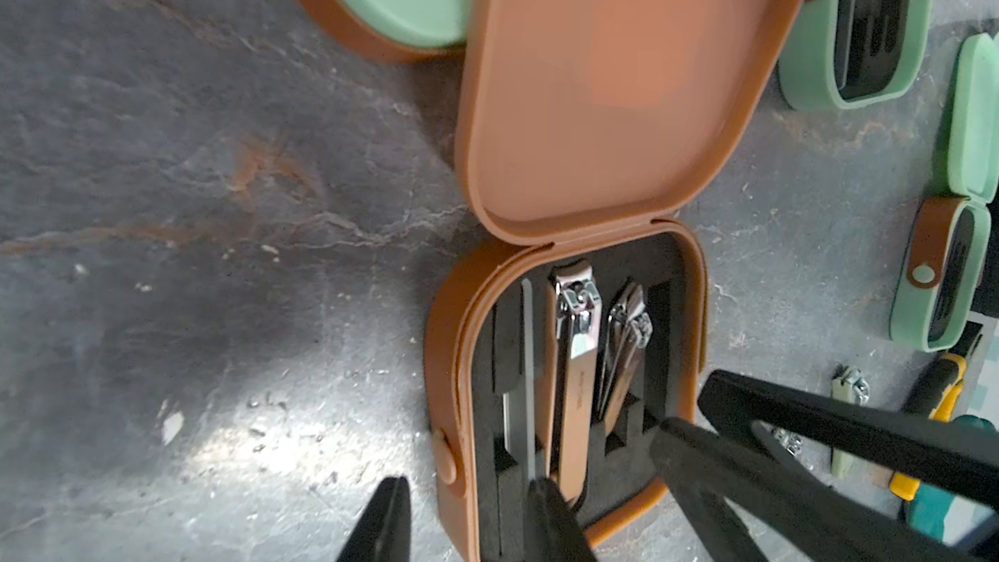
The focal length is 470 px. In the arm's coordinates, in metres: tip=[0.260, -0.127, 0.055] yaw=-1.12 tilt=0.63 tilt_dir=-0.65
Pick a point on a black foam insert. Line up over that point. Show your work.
Black foam insert: at (647, 261)
Spot straight below the gripper: (378, 406)
Error right in the picture ≈ 0.094 m
Error up in the picture ≈ 0.030 m
Picture right, in the arm's axes = (cos(yaw), sin(yaw)) = (cos(-1.12), sin(-1.12)) = (0.436, -0.900)
Picture up, in the arm's axes = (-sin(yaw), cos(yaw)) = (0.900, 0.436)
Move = error right × picture right + error up × picture up = 0.094 × (0.436, -0.900) + 0.030 × (0.900, 0.436) = (0.068, -0.072) m
Goal = tip + move = (0.260, -0.127) + (0.068, -0.072) = (0.328, -0.199) m
Length of the move = √(0.068² + (-0.072)²) = 0.099 m
Already lined up (within 0.02 m)? 0.099 ≥ 0.02, so no
